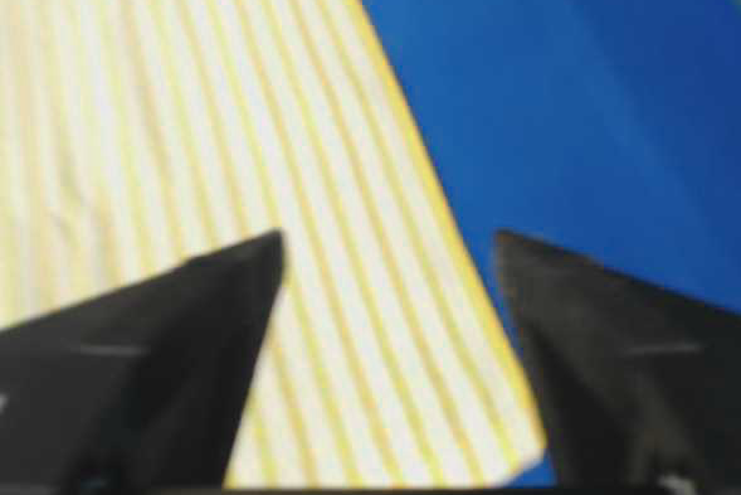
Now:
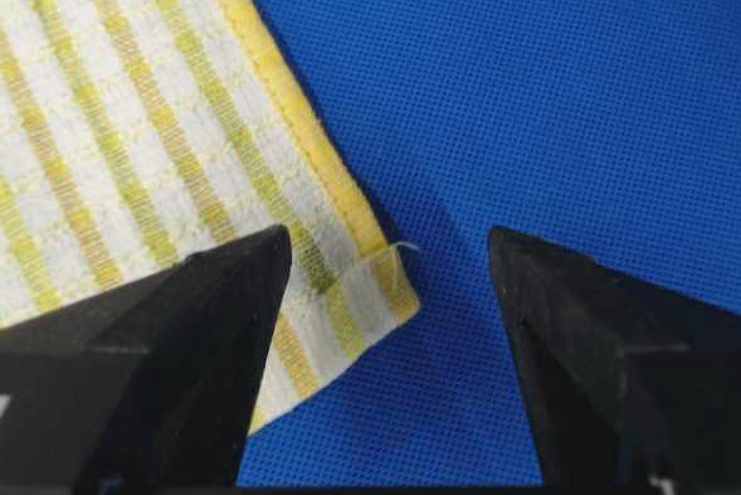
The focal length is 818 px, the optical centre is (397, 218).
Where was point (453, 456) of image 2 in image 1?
out of view
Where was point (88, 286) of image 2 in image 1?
[363, 410]
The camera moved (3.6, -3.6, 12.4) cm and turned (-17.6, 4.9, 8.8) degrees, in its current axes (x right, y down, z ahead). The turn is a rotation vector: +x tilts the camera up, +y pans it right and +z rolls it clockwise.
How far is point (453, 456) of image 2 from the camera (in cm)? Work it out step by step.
Same point in image 1: out of view, so can't triangulate
Depth by eye ≈ 18.5 cm
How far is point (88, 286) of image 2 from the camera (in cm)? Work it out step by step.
Same point in image 1: (363, 410)
Lens distortion: small
Without the rotation = (363, 410) rotated by (17.6, -4.9, -8.8) degrees = (304, 165)
Shift in x = 304 - 88 = 216 px
Pixels from centre = 304 - 397 = -93 px
Depth = (focal length × move right - pixels from centre × move ahead) / shift = (818 × 3.6 - (-93) × 12.4) / 216 = (2944.8 - (-1153.2)) / 216 = 4098 / 216 = 19.0 cm
